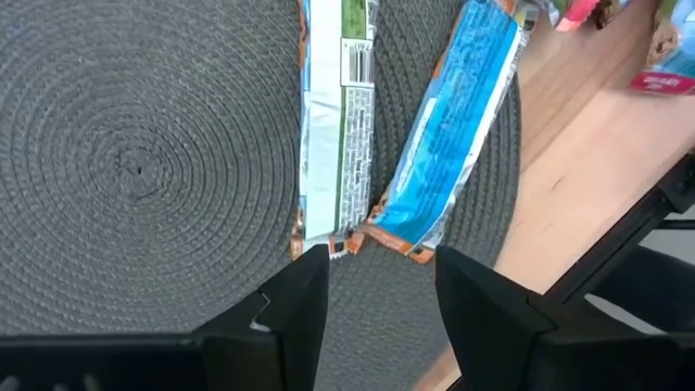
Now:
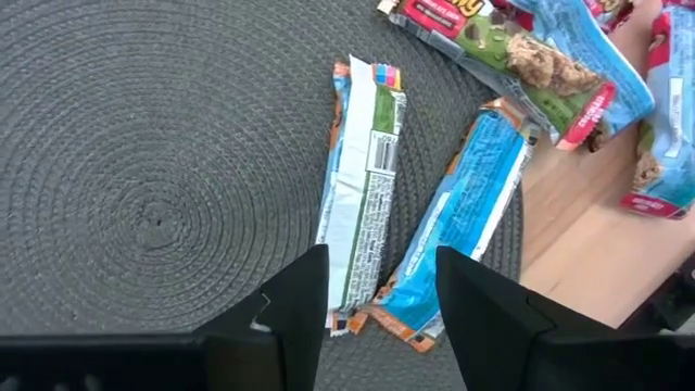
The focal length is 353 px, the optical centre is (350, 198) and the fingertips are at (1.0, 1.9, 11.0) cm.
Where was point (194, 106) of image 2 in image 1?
[145, 39]
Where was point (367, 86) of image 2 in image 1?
out of view
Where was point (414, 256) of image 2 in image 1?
[404, 171]
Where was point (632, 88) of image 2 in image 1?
out of view
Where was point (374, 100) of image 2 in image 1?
[340, 2]
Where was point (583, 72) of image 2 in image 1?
out of view
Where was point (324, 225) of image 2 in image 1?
[305, 151]
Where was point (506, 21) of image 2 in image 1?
out of view
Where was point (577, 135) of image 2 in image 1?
[580, 10]
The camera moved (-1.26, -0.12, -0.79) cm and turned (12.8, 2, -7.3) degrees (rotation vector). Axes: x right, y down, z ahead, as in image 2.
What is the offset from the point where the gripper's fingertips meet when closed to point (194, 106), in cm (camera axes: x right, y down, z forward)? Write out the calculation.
Same point in image 1: (145, 39)
Lens distortion: small
Corrected for the turn = (145, 39) rotated by (-12.8, -2, 7.3) degrees = (161, 101)
Disparity in x = 161 - 194 = -33 px
Pixels from centre = 161 - 350 = -189 px
Depth = (focal length × move right - pixels from centre × move ahead) / disparity = (353 × (-1.26) - (-189) × (-0.79)) / (-33) = (-444.78 - 149.31) / (-33) = -594.09 / (-33) = 18.0 cm
Right of the camera = (x - centre x) × depth / focal length = (194 - 350) × 18.0 / 353 = -8.0 cm
Down from the camera = (y - centre y) × depth / focal length = (106 - 198) × 18.0 / 353 = -4.7 cm
Offset = (right, down, depth) - fingertips = (-8.0, -4.7, 18.0) - (1.0, 1.9, 11.0) = (-9.0, -6.6, 7.0) cm
Between the fingers? no
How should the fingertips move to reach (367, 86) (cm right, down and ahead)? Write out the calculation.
Same point in image 1: out of view, so can't triangulate
Estimated depth ≈ 16.3 cm
Right of the camera = (x - centre x) × depth / focal length = (367 - 350) × 16.3 / 353 = 0.8 cm
Down from the camera = (y - centre y) × depth / focal length = (86 - 198) × 16.3 / 353 = -5.2 cm
Offset = (right, down, depth) - fingertips = (0.8, -5.2, 16.3) - (1.0, 1.9, 11.0) = (-0.2, -7.1, 5.3) cm
Between the fingers? no
